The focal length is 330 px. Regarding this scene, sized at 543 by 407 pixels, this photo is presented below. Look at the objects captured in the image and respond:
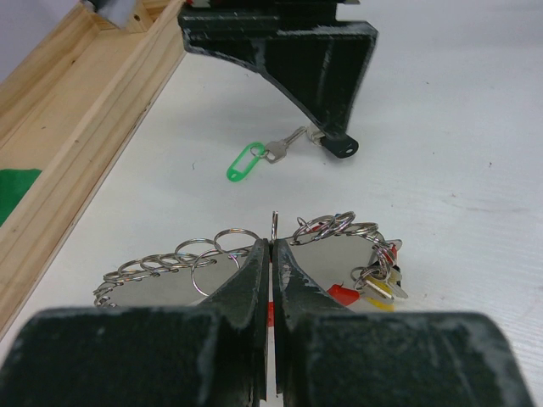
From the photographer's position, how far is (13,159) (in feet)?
1.442

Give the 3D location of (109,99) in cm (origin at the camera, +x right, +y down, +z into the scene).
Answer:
(-18.6, -11.5, 36.6)

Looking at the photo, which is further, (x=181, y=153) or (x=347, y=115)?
(x=181, y=153)

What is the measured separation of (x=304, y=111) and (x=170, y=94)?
0.272 metres

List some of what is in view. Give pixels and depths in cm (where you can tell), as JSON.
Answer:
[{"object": "keyring", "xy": [274, 222]}, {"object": "green-tagged key", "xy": [252, 158], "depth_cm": 32.4}]

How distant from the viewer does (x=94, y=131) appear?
355 millimetres

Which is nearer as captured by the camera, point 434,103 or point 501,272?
point 501,272

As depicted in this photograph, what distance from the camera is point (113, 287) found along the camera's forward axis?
0.598 feet

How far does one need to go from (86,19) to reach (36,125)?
0.213 m

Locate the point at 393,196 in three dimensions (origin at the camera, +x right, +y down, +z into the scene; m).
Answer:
(0.092, -0.005, 0.261)

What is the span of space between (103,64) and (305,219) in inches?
17.23

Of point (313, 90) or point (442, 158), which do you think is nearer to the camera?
point (313, 90)

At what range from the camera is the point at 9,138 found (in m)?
0.470

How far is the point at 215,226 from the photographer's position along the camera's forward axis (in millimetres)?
294

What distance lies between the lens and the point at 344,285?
0.587 ft

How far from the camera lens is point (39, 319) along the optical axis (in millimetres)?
33

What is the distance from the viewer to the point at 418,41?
343 millimetres

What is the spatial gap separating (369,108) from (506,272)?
0.180 meters
